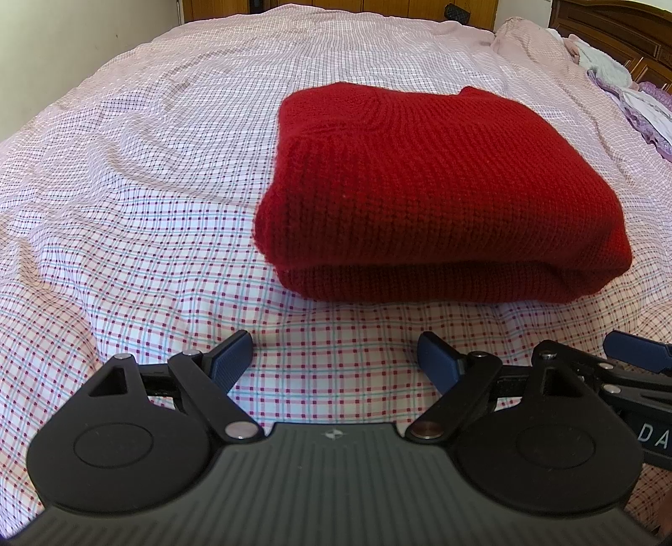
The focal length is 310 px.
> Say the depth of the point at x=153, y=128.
Approximately 0.336 metres.
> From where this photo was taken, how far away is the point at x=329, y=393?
About 0.148 metres.
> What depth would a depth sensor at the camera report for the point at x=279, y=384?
0.151 metres from the camera.
